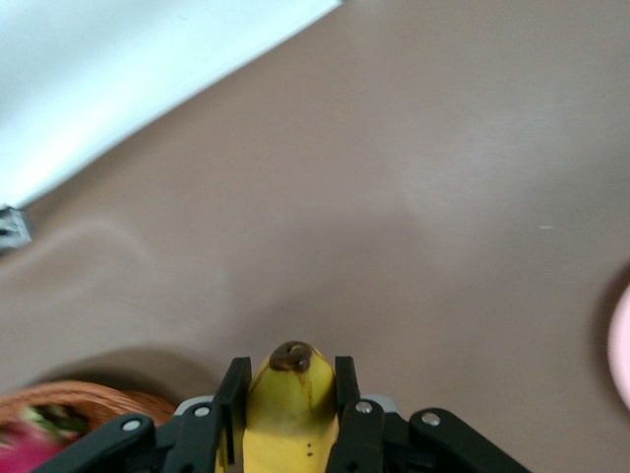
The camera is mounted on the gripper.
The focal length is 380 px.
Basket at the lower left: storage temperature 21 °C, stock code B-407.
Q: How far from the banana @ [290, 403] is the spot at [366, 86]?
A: about 31.5 cm
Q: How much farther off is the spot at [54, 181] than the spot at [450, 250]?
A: about 8.5 cm
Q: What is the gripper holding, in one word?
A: Banana
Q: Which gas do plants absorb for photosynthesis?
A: Carbon dioxide
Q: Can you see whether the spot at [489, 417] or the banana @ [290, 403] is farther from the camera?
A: the spot at [489, 417]
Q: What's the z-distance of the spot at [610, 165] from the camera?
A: about 32.8 cm
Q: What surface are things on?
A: They are on a plain, smooth brownish-grey surface.
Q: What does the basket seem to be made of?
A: Woven wicker
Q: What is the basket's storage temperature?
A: 21 °C
